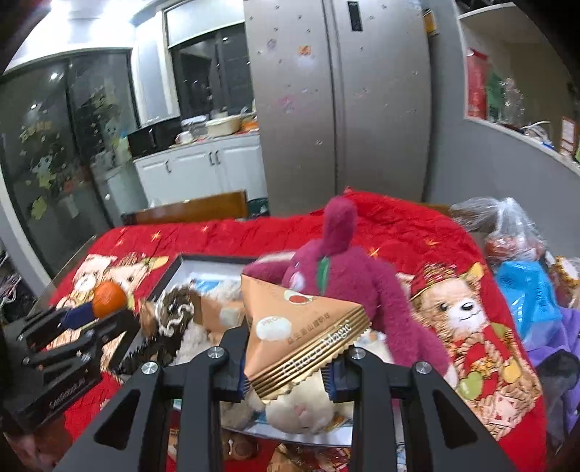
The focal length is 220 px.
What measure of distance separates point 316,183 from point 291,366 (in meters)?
1.175

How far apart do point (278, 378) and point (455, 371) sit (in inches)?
9.18

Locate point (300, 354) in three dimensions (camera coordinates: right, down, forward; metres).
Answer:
(0.005, 0.037, 0.073)

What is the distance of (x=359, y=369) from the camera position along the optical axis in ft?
0.225

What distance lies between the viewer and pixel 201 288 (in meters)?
0.304

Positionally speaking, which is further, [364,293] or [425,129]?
[425,129]

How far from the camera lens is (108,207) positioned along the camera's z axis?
1.491m

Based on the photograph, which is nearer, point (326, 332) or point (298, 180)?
point (326, 332)

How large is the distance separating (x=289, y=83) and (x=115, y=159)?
197.1 centimetres

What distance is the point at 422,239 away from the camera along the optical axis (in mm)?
334

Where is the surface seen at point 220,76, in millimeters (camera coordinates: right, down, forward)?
(-592, -1584, 1508)

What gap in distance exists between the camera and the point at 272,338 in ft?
0.251

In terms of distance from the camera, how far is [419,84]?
0.701 metres

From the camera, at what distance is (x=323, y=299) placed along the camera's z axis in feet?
0.311

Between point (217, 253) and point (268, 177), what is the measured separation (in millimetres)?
905

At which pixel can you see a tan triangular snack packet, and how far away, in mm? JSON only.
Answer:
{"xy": [301, 338], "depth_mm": 77}

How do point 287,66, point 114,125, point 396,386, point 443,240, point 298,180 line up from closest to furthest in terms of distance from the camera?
point 396,386
point 443,240
point 287,66
point 298,180
point 114,125

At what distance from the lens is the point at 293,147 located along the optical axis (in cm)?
105.4
